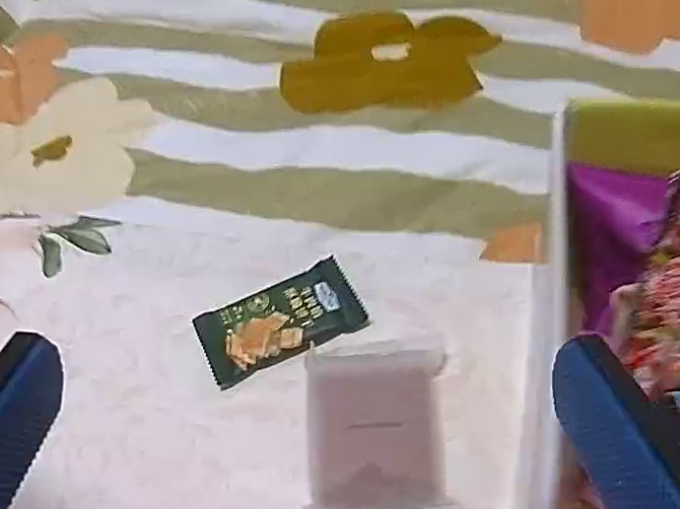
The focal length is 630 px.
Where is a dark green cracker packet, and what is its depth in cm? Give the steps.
Position in the image: (291, 316)
Edges: (206, 355), (353, 289)
Size in pixels = √((353 − 206)² + (355 − 289)²) = 161 px
Actual size ≈ 10.2 cm
Distance from the camera = focal length × actual size / size in pixels = 630 × 10.2 / 161 = 39.9 cm
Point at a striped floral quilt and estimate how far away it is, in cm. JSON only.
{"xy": [196, 51], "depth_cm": 91.6}
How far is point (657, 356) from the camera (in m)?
0.205
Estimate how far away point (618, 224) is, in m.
0.298
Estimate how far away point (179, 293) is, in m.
0.409
